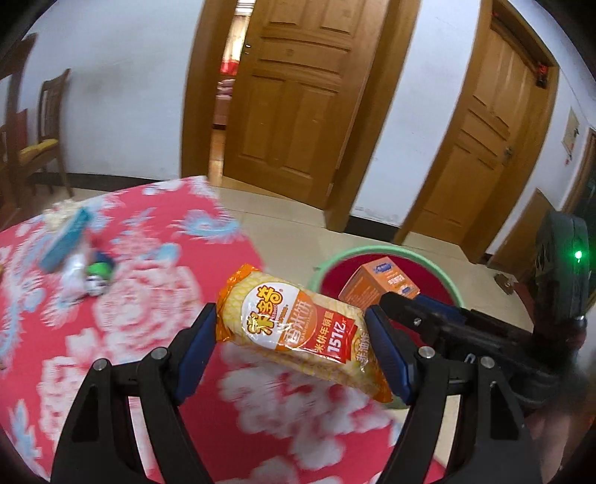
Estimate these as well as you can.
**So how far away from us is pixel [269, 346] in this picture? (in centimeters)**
9.3 centimeters

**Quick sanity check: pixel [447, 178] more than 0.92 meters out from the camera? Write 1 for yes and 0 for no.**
1

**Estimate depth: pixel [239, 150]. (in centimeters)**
143.1 centimeters

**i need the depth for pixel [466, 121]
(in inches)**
40.1 inches

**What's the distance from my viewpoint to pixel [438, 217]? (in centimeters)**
152.3 centimeters

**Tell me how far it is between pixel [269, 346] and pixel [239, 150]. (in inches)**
61.1 inches

